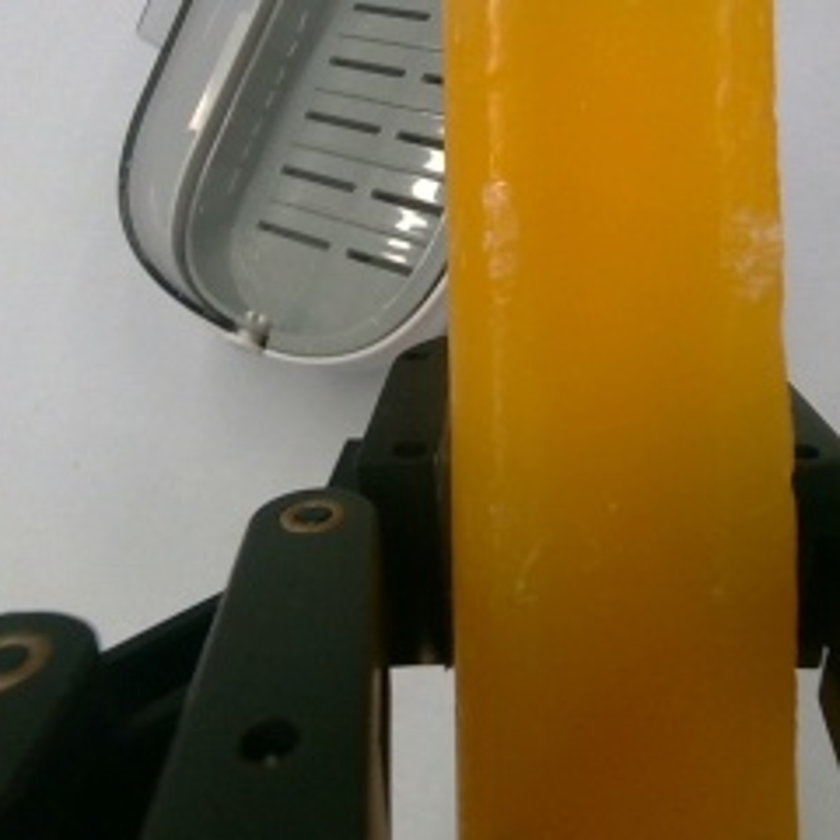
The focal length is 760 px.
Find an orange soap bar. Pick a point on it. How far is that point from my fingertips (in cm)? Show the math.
Where the fingertips would meet: at (593, 434), depth ≈ 11.2 cm
Orange soap bar: at (624, 554), depth ≈ 7.3 cm
Ahead = object depth - fingertip depth = 7.3 - 11.2 = -3.9 cm
Right of the fingertips ≈ 0.0 cm
Down from the fingertips ≈ 1.1 cm
Straight-line distance = √(ahead² + right² + down²) = √((-3.9)² + 0.0² + 1.1²) = 4.1 cm
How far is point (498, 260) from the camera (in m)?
0.074
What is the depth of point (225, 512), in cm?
22.7
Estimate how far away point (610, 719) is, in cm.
7.3
